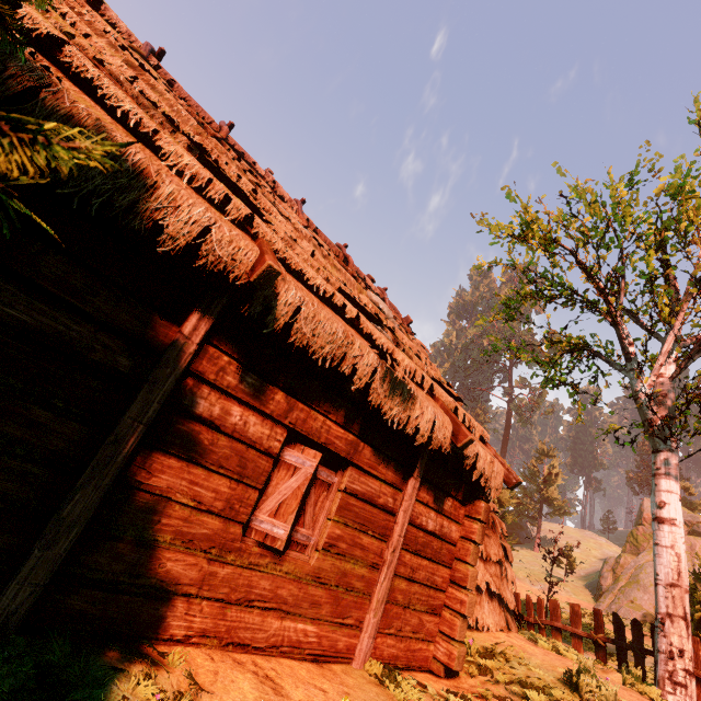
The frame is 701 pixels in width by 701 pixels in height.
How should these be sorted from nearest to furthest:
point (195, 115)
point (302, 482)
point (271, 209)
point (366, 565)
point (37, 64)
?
point (37, 64)
point (302, 482)
point (366, 565)
point (271, 209)
point (195, 115)

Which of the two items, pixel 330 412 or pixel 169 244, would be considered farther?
pixel 330 412

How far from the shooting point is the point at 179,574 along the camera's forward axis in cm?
329

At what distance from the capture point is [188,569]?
3.35 m

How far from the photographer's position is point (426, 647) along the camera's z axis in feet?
18.3

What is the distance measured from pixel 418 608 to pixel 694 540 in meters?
39.5

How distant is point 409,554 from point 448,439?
188 centimetres

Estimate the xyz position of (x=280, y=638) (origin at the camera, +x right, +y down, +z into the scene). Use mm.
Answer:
(-779, 3222, 3928)

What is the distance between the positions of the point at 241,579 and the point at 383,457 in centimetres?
238

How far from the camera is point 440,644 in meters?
5.65

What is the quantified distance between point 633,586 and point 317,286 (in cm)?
3878

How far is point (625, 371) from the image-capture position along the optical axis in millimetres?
10961

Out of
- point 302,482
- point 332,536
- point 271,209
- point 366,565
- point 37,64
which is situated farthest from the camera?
point 271,209

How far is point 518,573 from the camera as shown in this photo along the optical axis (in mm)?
35812

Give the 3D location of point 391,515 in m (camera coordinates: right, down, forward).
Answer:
(0.62, 2.48, 5.27)

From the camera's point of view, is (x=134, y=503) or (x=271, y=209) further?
(x=271, y=209)

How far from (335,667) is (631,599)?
36.0 metres

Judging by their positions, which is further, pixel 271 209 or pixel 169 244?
pixel 271 209

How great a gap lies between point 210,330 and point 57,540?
207 cm

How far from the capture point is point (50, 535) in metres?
2.64

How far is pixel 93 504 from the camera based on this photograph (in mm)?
2826

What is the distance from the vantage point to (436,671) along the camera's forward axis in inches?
216

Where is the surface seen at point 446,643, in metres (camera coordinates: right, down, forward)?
(1.53, 4.69, 5.61)
